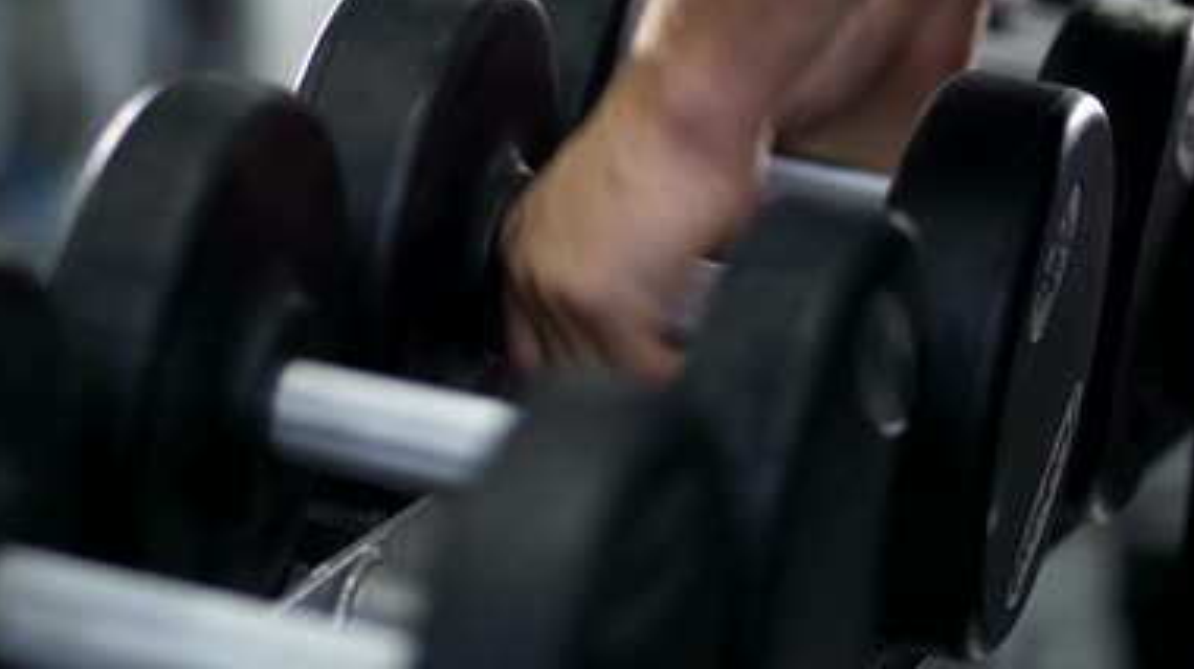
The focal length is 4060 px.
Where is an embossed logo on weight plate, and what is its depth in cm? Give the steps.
Pixel: (1044, 500)
Opposite edges: (1010, 610), (1082, 384)
Size in pixels = √((1082 - 1010)² + (610 - 384)²) = 237 px
Physical size ≈ 8.2 cm
Depth = focal length · physical size / size in pixels = 4060 · 8.2 / 237 = 140.5 cm
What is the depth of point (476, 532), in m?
1.056
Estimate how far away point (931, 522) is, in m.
1.330
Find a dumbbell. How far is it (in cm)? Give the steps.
Pixel: (246, 331)
Opposite edges: (83, 193), (849, 582)
Size in pixels = √((849 - 83)² + (582 - 193)²) = 859 px
Physical size ≈ 26.4 cm
Depth = focal length · physical size / size in pixels = 4060 · 26.4 / 859 = 124.8 cm
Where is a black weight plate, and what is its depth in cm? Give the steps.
Pixel: (997, 343)
Opposite edges: (959, 651), (1029, 86)
Size in pixels = √((1029 - 959)² + (651 - 86)²) = 569 px
Physical size ≈ 18.8 cm
Depth = focal length · physical size / size in pixels = 4060 · 18.8 / 569 = 134.1 cm
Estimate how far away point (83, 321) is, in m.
1.222
